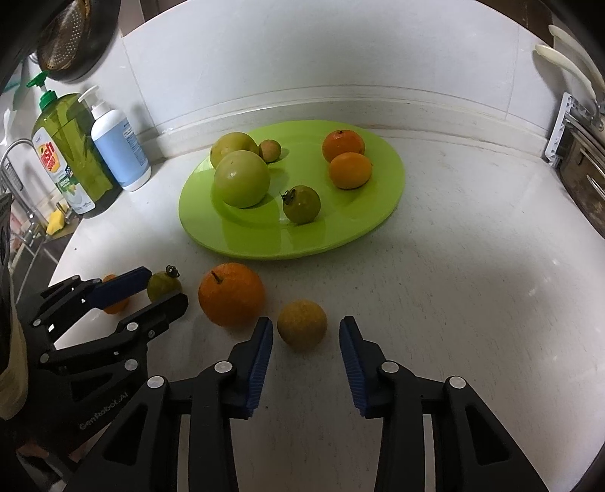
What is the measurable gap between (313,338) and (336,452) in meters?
0.069

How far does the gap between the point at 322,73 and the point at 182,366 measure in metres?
0.350

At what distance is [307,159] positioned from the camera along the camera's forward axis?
23.7 cm

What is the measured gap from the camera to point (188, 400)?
0.061 meters

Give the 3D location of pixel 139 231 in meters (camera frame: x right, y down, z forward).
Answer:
(-0.193, -0.033, 0.220)

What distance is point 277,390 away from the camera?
0.394 ft

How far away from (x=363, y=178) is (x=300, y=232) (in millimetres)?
73

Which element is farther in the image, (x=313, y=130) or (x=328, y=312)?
(x=313, y=130)

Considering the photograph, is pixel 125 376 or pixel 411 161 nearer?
pixel 125 376

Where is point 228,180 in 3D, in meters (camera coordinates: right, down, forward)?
(-0.063, -0.065, 0.174)

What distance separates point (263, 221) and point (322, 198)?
54mm

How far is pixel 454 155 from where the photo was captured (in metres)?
0.237

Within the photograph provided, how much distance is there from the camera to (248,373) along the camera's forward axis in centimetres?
7.6

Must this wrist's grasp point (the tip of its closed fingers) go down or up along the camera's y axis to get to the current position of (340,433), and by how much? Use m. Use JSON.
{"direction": "down", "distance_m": 0.059}

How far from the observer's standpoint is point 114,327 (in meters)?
0.150

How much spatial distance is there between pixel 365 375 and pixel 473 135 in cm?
39.1

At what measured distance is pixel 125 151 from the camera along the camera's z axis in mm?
230

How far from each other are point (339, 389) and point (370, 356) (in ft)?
0.161

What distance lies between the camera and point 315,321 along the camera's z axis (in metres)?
0.121

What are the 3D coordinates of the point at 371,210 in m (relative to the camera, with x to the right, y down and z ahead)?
(0.049, -0.036, 0.166)

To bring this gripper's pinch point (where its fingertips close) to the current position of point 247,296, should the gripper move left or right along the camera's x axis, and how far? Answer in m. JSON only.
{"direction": "left", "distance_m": 0.034}

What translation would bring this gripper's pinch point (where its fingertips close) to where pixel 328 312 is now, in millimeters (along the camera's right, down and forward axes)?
(13, -3, 16)

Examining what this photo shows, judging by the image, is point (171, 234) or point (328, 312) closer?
point (328, 312)

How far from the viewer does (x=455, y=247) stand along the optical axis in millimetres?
160

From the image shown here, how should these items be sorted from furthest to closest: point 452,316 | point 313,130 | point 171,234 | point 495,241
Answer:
1. point 313,130
2. point 171,234
3. point 495,241
4. point 452,316

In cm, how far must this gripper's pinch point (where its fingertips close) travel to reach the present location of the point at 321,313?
1.1

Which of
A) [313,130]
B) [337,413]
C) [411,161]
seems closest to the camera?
[337,413]
